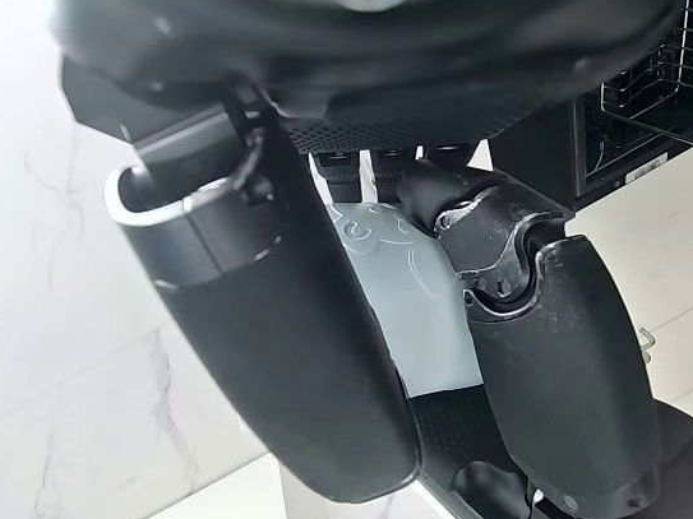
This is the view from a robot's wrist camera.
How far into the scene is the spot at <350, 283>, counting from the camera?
7.2cm
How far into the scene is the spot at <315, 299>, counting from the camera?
6.6cm
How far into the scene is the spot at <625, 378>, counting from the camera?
10.2cm
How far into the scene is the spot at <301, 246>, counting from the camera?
6.3cm
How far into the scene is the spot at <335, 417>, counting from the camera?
7.5cm
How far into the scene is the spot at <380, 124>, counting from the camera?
7.6cm
